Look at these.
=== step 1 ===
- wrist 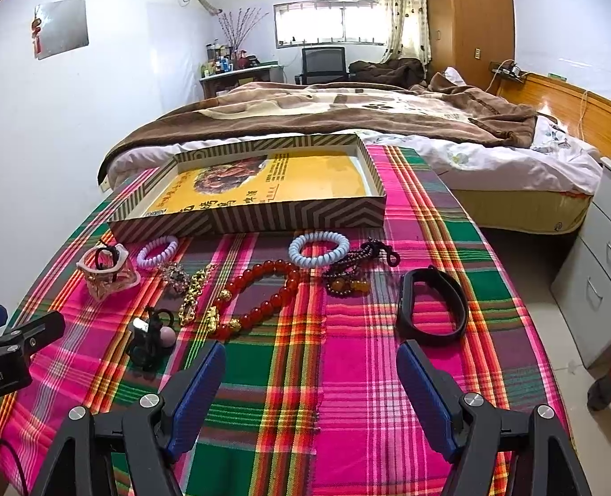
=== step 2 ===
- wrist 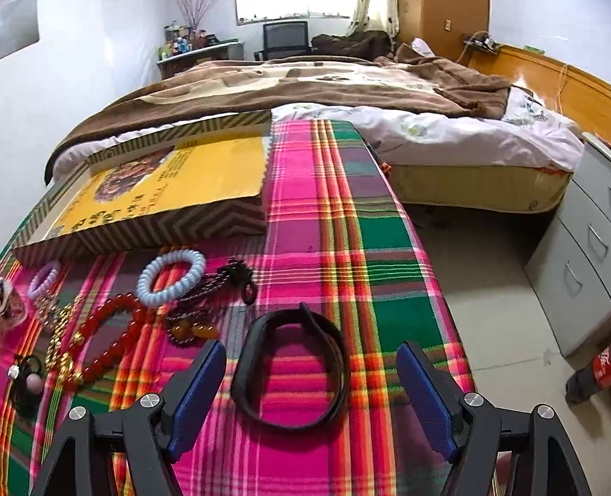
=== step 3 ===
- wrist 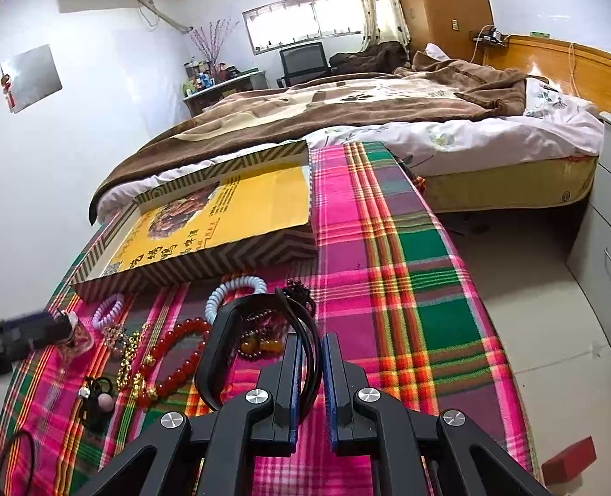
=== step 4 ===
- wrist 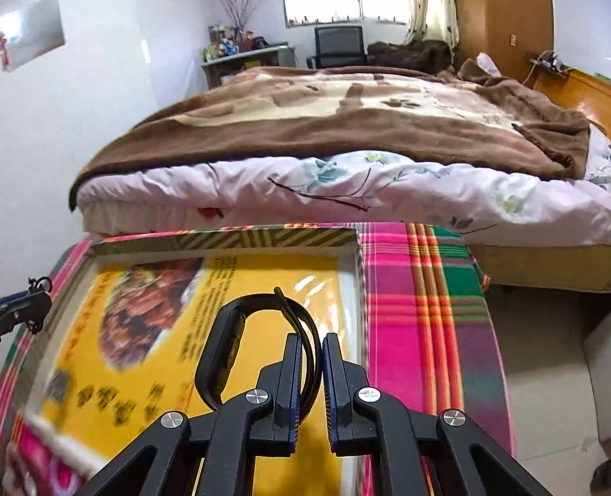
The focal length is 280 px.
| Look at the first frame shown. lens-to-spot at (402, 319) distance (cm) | 16.8 |
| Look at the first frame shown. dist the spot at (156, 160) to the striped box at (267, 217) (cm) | 69.7 |
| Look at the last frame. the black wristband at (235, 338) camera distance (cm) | 12.1 |
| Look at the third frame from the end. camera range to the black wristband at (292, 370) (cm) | 13.0 |
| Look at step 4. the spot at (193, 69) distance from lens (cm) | 185.1 |
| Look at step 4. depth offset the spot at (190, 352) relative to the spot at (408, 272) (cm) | -4.0 |
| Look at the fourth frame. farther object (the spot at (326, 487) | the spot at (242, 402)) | spot at (326, 487) |
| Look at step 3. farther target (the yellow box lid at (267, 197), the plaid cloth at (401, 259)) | yellow box lid |
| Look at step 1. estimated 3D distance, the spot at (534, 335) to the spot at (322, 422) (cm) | 17.4 |
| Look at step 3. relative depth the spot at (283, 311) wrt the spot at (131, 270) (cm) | -10.7 |
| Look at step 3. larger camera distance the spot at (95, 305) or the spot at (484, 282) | spot at (484, 282) |
